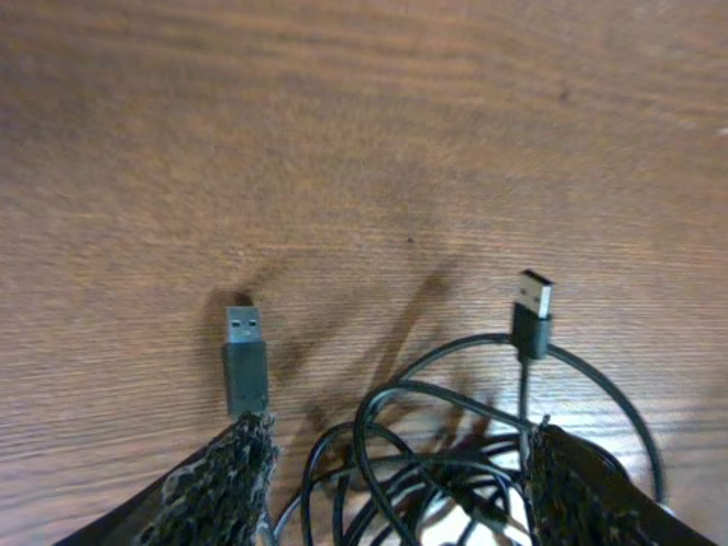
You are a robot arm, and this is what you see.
Next, the distance between the point at <311, 460> and the point at <610, 84>. Give it in cm. No need to be exact. Return JSON. -> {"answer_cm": 21}
What is the Euclidean distance between the point at <116, 108> and the point at <722, 211> in cm? No need to be exact. Return JSON. -> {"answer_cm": 27}
Is it the case that the point at <93, 175> lies farther from the camera than the point at <610, 84>? Return JSON. -> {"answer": false}
How far does the point at <78, 197> lie from the point of view of this shot in cm? No need to be exact. Return JSON. -> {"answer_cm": 17}
I want the one farther from the camera, the point at <722, 211> or the point at <311, 460>. Return JSON. -> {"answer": "point at <722, 211>"}
Say the depth of the point at <116, 108>. Give it in cm. No need to be exact. Return JSON. -> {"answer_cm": 17}
